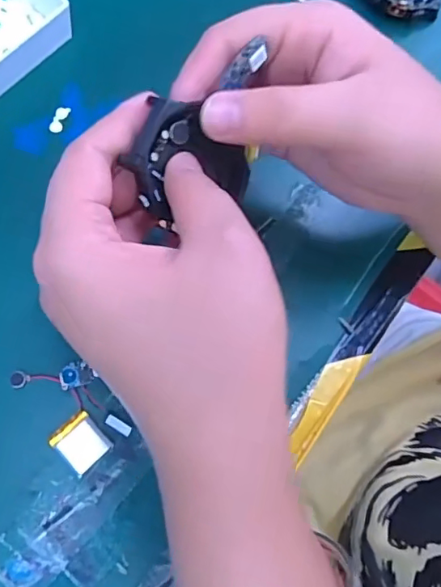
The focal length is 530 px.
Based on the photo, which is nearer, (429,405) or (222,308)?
(222,308)

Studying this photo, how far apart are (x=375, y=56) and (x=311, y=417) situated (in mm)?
161

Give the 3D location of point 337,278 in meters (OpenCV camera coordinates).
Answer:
(0.059, -0.008, 0.295)

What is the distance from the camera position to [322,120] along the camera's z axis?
0.19 meters

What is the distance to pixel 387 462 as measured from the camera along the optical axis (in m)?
0.31

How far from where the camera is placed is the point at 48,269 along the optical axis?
0.507 feet

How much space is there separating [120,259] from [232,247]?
1.34 inches

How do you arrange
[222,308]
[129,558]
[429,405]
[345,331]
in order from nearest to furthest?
[222,308]
[129,558]
[345,331]
[429,405]

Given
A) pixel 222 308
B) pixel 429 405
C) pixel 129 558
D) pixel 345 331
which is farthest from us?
pixel 429 405

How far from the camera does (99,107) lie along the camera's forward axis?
299mm

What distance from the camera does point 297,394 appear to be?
0.883ft

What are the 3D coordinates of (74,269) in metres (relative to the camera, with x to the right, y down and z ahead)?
(-0.044, -0.007, 0.153)

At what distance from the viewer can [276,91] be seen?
18.7 centimetres

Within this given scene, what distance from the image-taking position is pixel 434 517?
0.26m

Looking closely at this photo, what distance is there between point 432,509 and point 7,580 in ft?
0.65

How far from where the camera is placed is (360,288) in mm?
294

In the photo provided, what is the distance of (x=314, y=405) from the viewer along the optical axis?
0.27 meters

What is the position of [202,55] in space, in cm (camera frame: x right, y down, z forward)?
(-0.8, -9.0, 19.8)

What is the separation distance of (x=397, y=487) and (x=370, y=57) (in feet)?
0.69

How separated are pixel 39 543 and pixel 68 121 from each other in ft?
0.72

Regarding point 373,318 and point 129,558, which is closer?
point 129,558

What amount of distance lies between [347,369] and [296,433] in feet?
0.14
